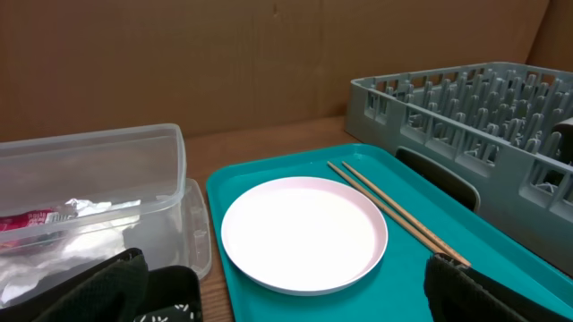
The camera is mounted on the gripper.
> Forward gap along the tool axis between gripper tips and the thin wooden chopstick at column 406, row 215? Roughly is fine.
23 centimetres
> Suppose you drive the end effector forward by 50 centimetres. Would you still come up short of the plate at column 305, row 229?
no
> What's the horizontal offset of the thin wooden chopstick at column 406, row 215 from the tool tip in this view? Roughly is fine.
right 15 centimetres
> gripper has to go right for the plate at column 305, row 229?
yes
